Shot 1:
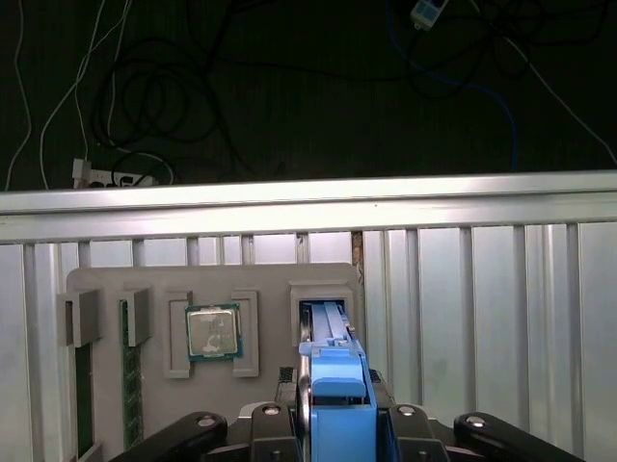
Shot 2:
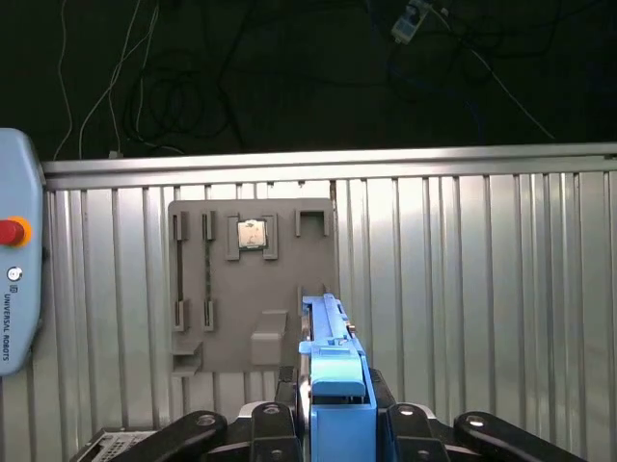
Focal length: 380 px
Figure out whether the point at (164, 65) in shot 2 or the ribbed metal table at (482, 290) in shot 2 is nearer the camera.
the ribbed metal table at (482, 290) in shot 2
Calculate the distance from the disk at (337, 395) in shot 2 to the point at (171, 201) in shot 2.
41.1 centimetres
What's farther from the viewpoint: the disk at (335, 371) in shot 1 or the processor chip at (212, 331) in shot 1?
the processor chip
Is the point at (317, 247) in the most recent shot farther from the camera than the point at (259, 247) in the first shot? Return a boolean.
true
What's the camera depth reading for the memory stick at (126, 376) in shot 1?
24.5 centimetres
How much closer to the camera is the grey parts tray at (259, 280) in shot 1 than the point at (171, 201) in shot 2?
20.7 centimetres
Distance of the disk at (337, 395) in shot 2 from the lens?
11.8 centimetres
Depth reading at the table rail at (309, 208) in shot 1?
27.7 centimetres
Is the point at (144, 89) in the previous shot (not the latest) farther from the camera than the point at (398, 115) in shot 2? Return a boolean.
false
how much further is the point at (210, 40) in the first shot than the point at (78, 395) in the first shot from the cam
83.4 centimetres
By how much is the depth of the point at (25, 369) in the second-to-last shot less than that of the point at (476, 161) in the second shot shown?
21.6 centimetres
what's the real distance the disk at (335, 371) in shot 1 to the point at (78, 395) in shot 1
22.1 centimetres
